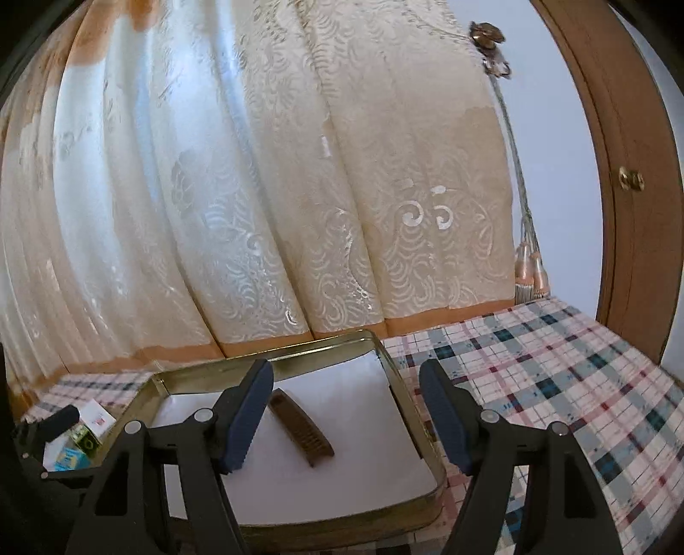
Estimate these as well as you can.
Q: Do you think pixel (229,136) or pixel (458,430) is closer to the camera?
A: Depth-wise, of pixel (229,136) and pixel (458,430), the nearer is pixel (458,430).
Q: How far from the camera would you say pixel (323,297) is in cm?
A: Pixel (323,297) has a depth from the camera of 32.8 centimeters.
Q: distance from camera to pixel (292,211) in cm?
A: Pixel (292,211) appears at a camera distance of 29.3 centimeters.
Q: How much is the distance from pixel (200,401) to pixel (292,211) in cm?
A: In the real scene, pixel (200,401) and pixel (292,211) are separated by 25.5 centimeters, point to point.
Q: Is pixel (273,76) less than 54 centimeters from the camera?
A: yes
